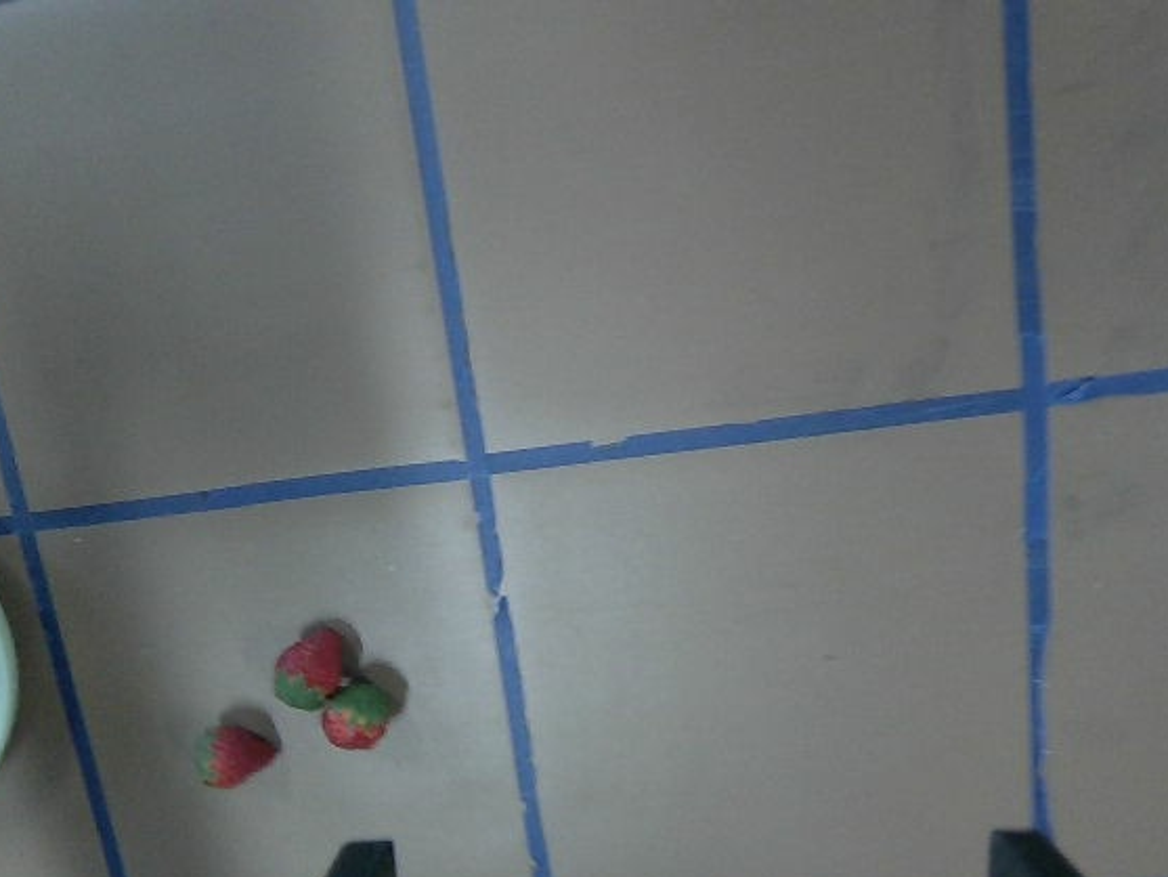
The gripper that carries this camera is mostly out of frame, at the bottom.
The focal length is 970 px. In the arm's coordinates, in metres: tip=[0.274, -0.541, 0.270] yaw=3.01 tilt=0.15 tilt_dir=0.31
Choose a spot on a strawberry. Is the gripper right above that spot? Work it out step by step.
Strawberry: at (229, 754)
Where the gripper would land: (731, 527)
Offset right in the image ~ -0.242 m
Offset up in the image ~ -0.109 m
Image right, in the arm's axes = (cos(yaw), sin(yaw)) = (cos(3.01), sin(3.01)) = (-0.991, 0.131)
Image up, in the arm's axes = (-sin(yaw), cos(yaw)) = (-0.131, -0.991)
Move = offset right * image right + offset up * image up = -0.242 * (-0.991, 0.131) + (-0.109) * (-0.131, -0.991) = (0.254, 0.076) m
Goal = tip + move = (0.274, -0.541) + (0.254, 0.076) = (0.528, -0.465) m
Distance to move = sqrt(0.254**2 + 0.076**2) = 0.265 m
Lined up (within 0.02 m)? 0.265 >= 0.02, so no
